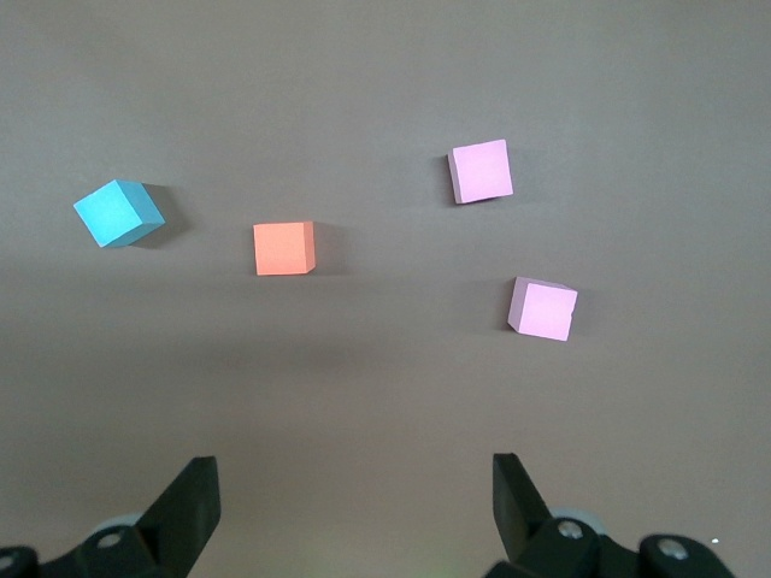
> Trimming a strip off just one side edge, which side, right or left, would you crop to cut out the pink block at (542,304) but keep the orange block at (284,249)?
(A) right
(B) left
(A)
> If the photo were rotated 180 degrees, which side of the orange block at (284,249) would the light blue block at (118,213) be on, right or left?
(A) right
(B) left
(A)
> Which way should the wrist camera pan, left or right, to bring the pink block at (542,304) to the middle of the image?
(A) right
(B) left
(A)
> If the image is split into two equal columns numbered 0 and 1 from the left, which holds the light blue block at (118,213), column 0 or column 1?
(A) column 1
(B) column 0
(B)
